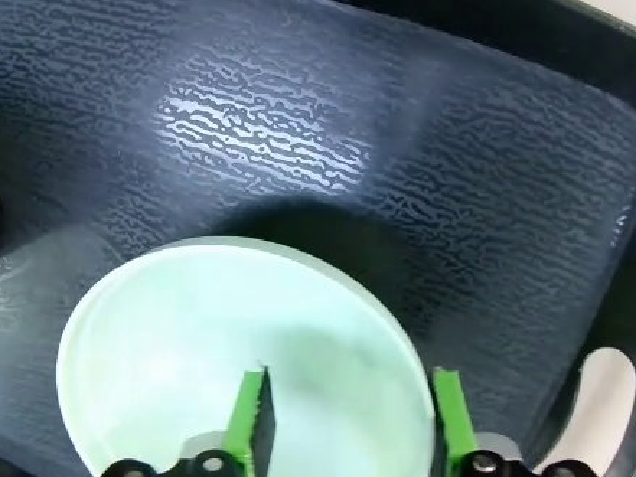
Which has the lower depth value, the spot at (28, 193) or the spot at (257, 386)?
The spot at (257, 386)
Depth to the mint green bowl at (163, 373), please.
16.9 centimetres
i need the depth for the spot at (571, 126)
15.6 centimetres
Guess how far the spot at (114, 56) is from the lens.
16.9 centimetres
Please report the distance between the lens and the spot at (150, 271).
15.1 centimetres
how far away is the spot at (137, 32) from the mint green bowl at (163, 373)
11.8 centimetres
